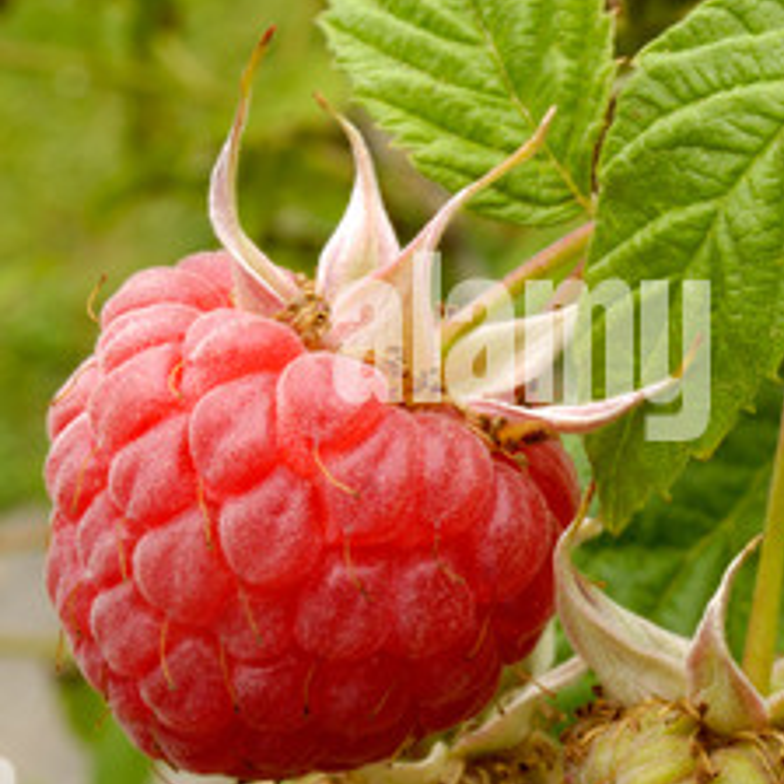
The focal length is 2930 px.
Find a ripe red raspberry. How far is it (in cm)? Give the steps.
Pixel: (306, 495)
Edge pixels: (201, 768), (544, 124)
Size in pixels = √((544 − 201)² + (768 − 124)²) = 730 px
True size ≈ 2.8 cm
Distance from the camera = focal length × true size / size in pixels = 2930 × 2.8 / 730 = 11.2 cm
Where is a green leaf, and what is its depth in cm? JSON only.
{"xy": [722, 190], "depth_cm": 11.3}
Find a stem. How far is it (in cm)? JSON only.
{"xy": [775, 547], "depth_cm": 11.7}
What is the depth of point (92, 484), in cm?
11.7
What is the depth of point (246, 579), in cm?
11.2
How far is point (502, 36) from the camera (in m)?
0.127
